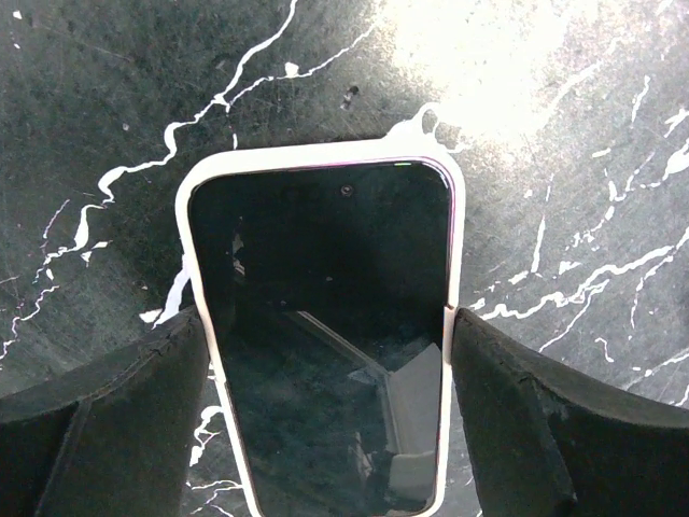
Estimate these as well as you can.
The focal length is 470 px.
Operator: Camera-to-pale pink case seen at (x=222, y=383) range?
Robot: About 156mm.
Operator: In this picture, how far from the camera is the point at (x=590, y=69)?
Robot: About 121mm.
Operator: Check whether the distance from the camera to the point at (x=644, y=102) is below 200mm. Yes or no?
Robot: Yes.
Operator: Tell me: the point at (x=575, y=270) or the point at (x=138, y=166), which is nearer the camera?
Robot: The point at (x=138, y=166).
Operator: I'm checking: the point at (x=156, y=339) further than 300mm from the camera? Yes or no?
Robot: No.
